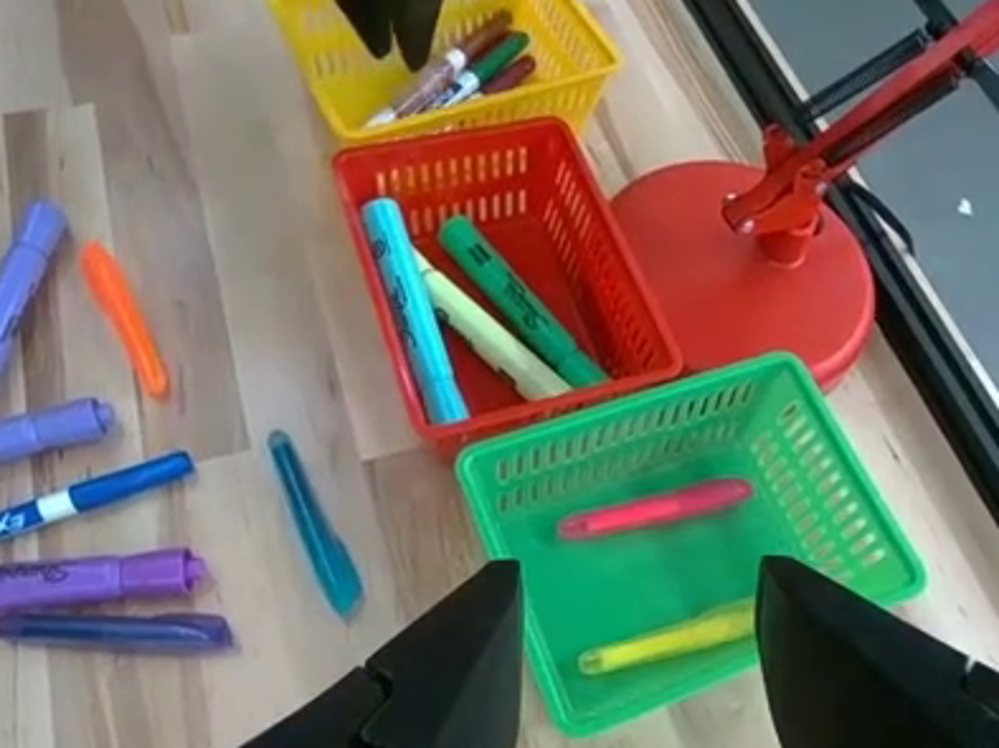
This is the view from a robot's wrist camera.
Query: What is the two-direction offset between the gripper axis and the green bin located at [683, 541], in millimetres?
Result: right by 38 millimetres, down by 111 millimetres
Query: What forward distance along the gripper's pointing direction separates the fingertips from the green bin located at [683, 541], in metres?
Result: 0.230 metres
